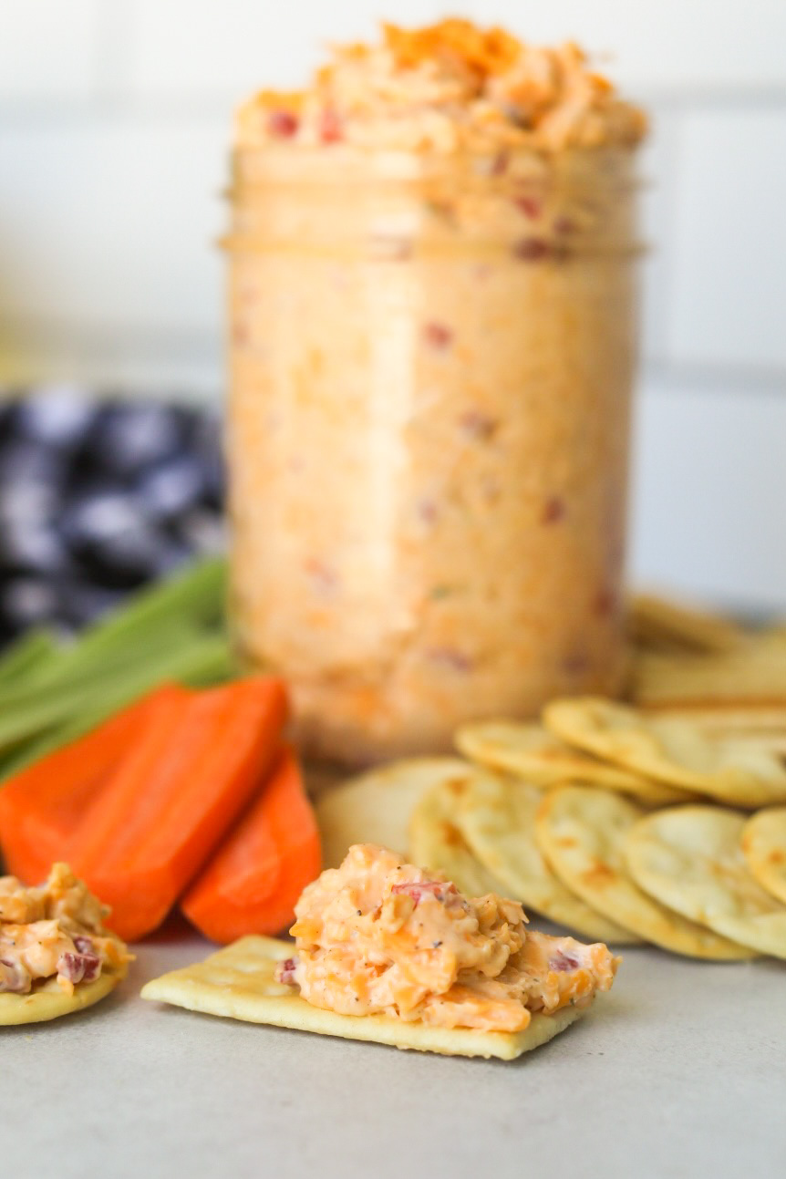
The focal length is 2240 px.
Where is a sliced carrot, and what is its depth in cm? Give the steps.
Pixel: (177, 799)
Edge pixels: (108, 924), (262, 678)
Span in pixels = sqrt((262 - 108)^2 + (924 - 678)^2) = 290 px
Actual span ≈ 5.0 cm
Depth = focal length * actual span / span in pixels = 2240 * 5.0 / 290 = 38.6 cm
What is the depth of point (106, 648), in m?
0.502
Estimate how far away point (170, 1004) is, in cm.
34.8
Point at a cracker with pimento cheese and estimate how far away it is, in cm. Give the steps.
Pixel: (401, 965)
Edge pixels: (149, 982), (613, 972)
Span in pixels = sqrt((613 - 149)^2 + (982 - 972)^2) = 464 px
Actual span ≈ 7.0 cm
Depth = focal length * actual span / span in pixels = 2240 * 7.0 / 464 = 33.8 cm
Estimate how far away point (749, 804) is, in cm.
39.2
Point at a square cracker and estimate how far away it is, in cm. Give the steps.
Pixel: (283, 1007)
Edge pixels: (149, 982), (544, 1042)
Span in pixels = sqrt((544 - 149)^2 + (1042 - 982)^2) = 400 px
Actual span ≈ 6.1 cm
Depth = focal length * actual span / span in pixels = 2240 * 6.1 / 400 = 34.2 cm
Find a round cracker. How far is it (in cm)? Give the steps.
Pixel: (553, 760)
Edge pixels: (459, 732), (685, 799)
Span in pixels = sqrt((685 - 459)^2 + (799 - 732)^2) = 236 px
Actual span ≈ 4.2 cm
Depth = focal length * actual span / span in pixels = 2240 * 4.2 / 236 = 39.9 cm
